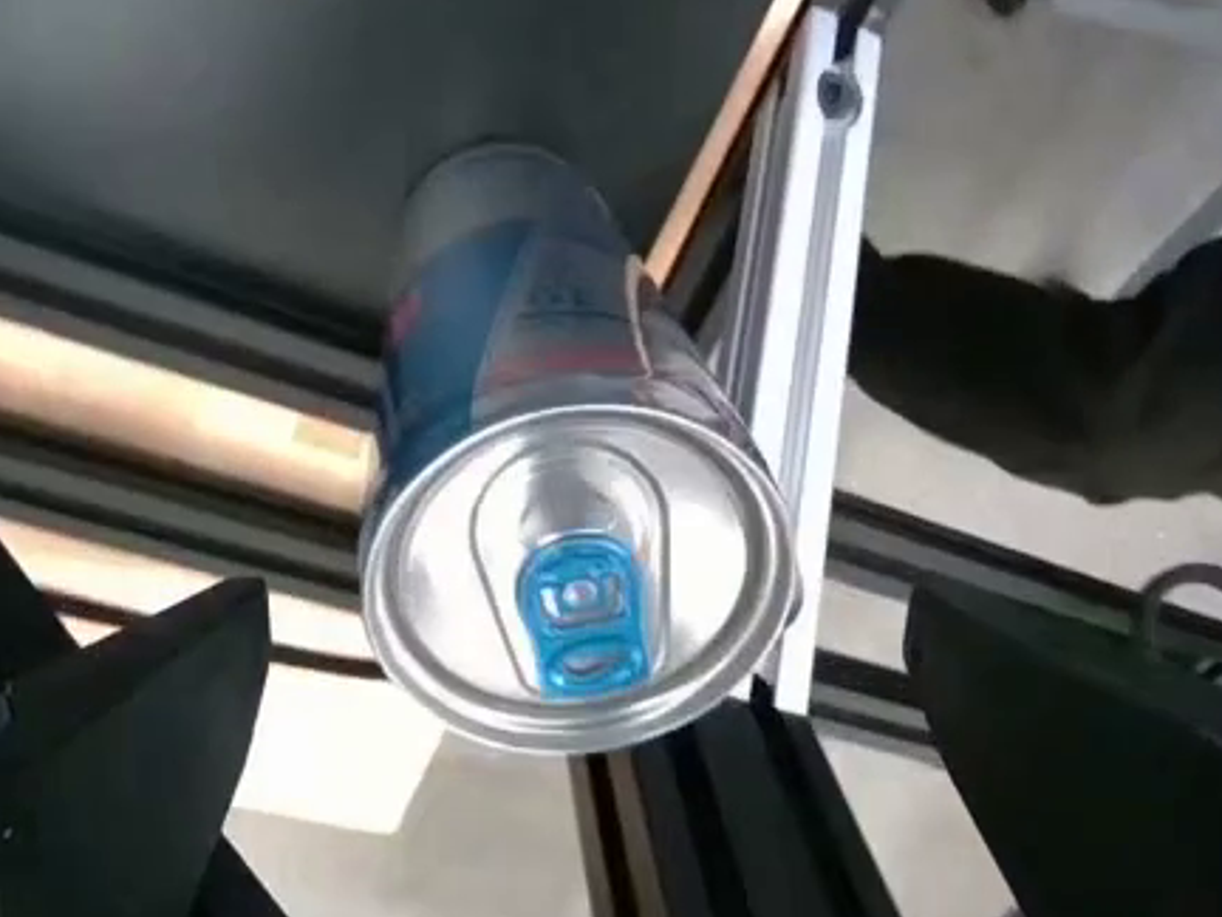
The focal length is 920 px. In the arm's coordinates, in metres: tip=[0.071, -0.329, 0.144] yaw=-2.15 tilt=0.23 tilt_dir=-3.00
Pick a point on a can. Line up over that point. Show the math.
Can: at (581, 564)
Spot straight below the gripper: (585, 605)
Error right in the image ≈ -0.001 m
Error up in the image ≈ 0.007 m
Image right, in the arm's axes = (cos(yaw), sin(yaw)) = (cos(-2.15), sin(-2.15)) = (-0.547, -0.837)
Image up, in the arm's axes = (-sin(yaw), cos(yaw)) = (0.837, -0.547)
Move = error right × image right + error up × image up = -0.001 × (-0.547, -0.837) + 0.007 × (0.837, -0.547) = (0.006, -0.003) m
New position = tip + move = (0.071, -0.329) + (0.006, -0.003) = (0.077, -0.332) m
Distance to move = √(0.006² + (-0.003)²) = 0.007 m
Lined up already (within 0.02 m)? 0.007 < 0.02, so yes
